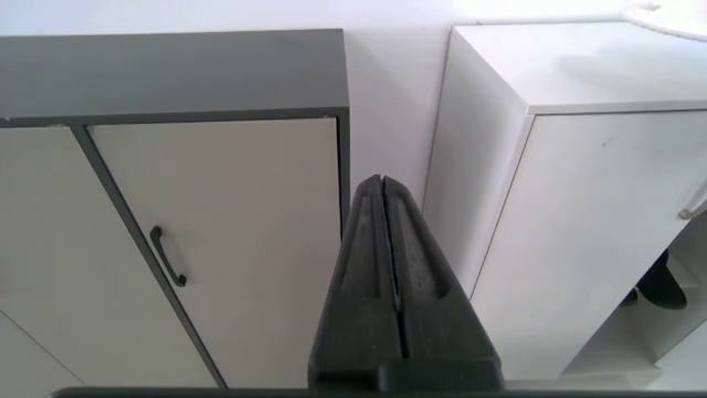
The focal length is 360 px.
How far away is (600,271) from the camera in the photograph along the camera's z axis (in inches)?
20.52

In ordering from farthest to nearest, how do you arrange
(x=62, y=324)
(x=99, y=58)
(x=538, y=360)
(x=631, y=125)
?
(x=538, y=360) > (x=62, y=324) > (x=99, y=58) > (x=631, y=125)

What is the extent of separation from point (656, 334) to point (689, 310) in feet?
0.359

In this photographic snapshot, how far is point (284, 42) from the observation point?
496 mm

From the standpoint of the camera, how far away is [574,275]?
0.526 m

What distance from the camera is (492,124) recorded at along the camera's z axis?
1.409ft

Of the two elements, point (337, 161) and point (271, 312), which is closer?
point (337, 161)

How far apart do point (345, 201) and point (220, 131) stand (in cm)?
14.6

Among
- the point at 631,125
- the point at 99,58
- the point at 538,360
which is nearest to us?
the point at 631,125

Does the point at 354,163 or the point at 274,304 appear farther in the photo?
the point at 354,163

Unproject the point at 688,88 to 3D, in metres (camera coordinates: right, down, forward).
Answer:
(0.344, -0.115, 0.367)

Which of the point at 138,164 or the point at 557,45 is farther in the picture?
the point at 557,45

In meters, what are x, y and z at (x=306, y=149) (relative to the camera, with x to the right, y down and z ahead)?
(-0.042, -0.052, 0.358)

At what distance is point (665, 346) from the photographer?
0.765 meters

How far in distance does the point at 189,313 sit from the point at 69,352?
0.258 meters

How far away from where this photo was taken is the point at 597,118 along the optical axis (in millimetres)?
353

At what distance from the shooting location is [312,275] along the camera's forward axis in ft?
1.590

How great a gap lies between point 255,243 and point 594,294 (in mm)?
518

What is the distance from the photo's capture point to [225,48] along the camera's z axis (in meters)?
0.478

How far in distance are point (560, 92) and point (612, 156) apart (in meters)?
0.094

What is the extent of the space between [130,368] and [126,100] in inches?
20.51

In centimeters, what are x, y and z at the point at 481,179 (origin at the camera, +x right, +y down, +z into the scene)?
(17.0, -3.0, 47.0)

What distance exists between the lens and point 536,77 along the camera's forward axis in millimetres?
394
